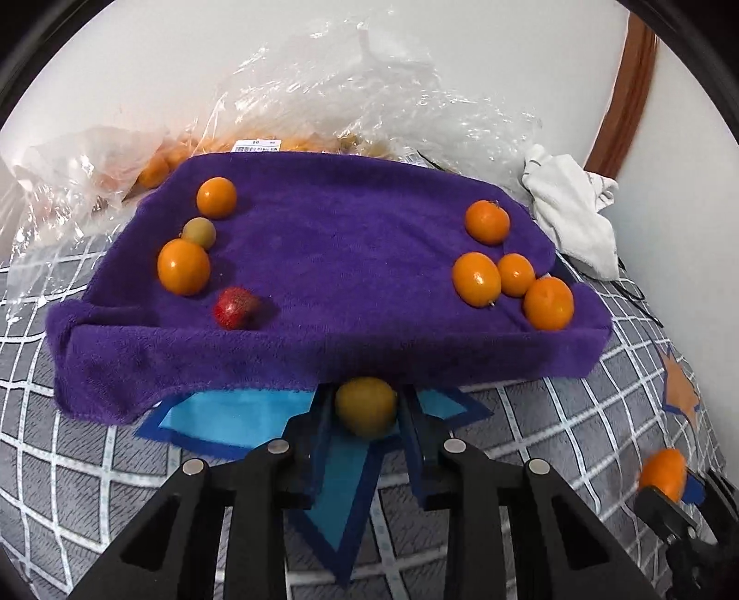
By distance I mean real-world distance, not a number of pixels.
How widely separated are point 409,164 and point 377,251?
0.408 ft

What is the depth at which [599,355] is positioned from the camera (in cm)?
15.3

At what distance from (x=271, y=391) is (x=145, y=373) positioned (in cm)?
6.0

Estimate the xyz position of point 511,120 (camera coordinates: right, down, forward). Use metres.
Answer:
(0.208, -0.284, 0.286)

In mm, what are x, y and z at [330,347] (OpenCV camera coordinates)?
(-13, 10, 105)

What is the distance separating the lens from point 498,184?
0.35m

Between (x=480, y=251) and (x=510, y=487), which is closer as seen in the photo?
(x=510, y=487)

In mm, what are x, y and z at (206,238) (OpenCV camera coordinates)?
(-103, -53, 159)

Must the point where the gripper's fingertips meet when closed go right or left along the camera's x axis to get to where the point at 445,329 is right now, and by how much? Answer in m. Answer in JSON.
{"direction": "right", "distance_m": 0.048}

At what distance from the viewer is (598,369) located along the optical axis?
0.17 metres

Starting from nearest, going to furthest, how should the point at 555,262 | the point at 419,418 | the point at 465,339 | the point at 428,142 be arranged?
the point at 419,418
the point at 465,339
the point at 555,262
the point at 428,142

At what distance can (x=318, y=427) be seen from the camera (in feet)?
0.29

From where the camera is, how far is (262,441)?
0.11 m

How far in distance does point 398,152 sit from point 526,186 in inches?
8.16

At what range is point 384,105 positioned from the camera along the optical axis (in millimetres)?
281

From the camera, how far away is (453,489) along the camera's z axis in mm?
65

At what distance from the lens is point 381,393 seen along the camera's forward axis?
0.11 m

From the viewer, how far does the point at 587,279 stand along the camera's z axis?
26.4 cm

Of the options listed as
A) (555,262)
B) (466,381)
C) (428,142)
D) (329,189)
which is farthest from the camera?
(428,142)

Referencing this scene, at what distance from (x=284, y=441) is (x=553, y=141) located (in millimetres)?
623

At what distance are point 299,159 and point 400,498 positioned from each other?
0.27 metres

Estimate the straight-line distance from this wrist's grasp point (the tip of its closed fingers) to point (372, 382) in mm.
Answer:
20

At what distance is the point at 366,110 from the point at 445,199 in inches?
6.30

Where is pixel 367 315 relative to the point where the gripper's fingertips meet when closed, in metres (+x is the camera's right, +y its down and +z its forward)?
(0.002, -0.037, 0.028)

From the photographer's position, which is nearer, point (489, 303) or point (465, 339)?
point (465, 339)

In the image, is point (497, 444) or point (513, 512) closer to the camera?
point (513, 512)

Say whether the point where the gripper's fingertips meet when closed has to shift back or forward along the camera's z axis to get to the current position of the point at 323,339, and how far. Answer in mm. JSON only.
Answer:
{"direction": "back", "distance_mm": 25}
